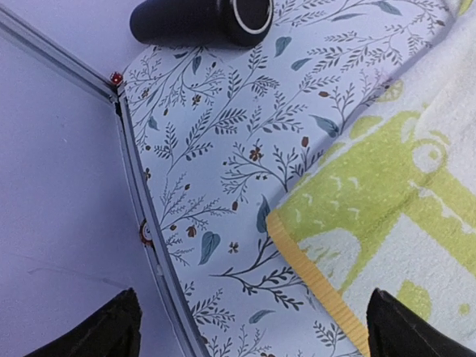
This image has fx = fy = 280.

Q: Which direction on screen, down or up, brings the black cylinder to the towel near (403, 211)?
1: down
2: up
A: 1: down
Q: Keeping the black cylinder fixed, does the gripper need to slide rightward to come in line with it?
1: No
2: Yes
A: 1: No
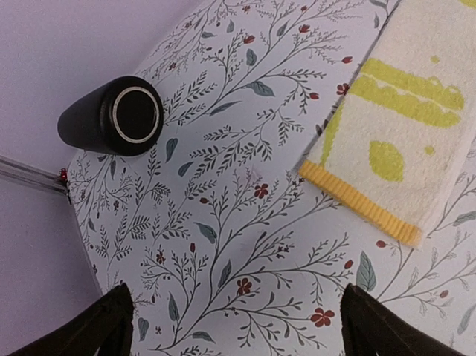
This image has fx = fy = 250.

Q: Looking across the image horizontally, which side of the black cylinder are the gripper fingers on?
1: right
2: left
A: 1: right
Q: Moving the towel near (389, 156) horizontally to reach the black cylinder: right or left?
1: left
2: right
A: 1: left
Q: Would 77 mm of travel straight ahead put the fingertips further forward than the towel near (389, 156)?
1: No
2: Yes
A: 1: No
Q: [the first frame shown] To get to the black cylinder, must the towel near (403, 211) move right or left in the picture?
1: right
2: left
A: 2: left
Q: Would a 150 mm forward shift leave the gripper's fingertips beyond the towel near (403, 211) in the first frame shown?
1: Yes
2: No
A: 1: Yes
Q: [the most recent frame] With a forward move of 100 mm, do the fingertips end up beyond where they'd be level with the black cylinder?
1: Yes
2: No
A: 2: No
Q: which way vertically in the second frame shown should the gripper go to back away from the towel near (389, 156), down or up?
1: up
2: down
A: 2: down
